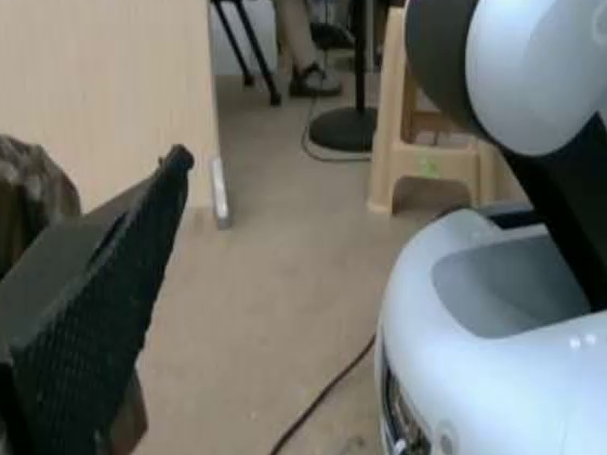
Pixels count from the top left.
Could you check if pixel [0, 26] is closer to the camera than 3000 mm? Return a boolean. True
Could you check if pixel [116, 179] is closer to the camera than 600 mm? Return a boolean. False
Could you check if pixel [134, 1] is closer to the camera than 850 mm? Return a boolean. False
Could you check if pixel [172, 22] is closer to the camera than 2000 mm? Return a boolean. True
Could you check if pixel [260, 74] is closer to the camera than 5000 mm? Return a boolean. True
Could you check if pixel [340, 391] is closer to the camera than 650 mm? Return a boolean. False
